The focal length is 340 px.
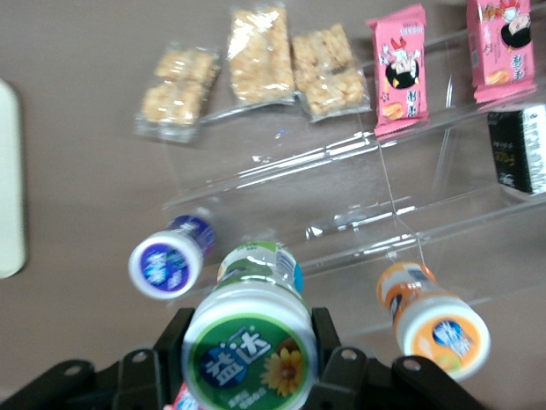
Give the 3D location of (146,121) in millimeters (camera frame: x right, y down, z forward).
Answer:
(-144, -94, 385)

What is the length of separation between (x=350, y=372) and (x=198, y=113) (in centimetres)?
35.1

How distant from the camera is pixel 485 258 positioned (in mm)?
440

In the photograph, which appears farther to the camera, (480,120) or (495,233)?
(495,233)

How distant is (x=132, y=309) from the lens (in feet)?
1.57

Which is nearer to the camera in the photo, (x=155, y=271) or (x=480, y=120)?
(x=155, y=271)

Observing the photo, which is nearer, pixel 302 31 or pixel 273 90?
pixel 273 90

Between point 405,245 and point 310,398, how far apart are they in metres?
0.40

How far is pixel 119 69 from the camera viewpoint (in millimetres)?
418

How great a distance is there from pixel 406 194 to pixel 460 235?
0.09 metres

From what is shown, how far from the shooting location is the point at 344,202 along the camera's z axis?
1.423 feet

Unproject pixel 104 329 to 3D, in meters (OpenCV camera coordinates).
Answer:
(-0.243, 0.179, 0.487)

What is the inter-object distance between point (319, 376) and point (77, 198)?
0.43m

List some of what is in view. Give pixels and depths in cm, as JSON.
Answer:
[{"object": "orange-lidded bottle", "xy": [436, 323], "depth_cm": 21.4}, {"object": "gum", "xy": [251, 350], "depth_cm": 12.8}]

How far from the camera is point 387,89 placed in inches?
13.54

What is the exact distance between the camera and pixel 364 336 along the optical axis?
1.541 ft

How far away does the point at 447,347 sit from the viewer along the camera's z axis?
216 mm

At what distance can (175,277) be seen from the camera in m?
0.28
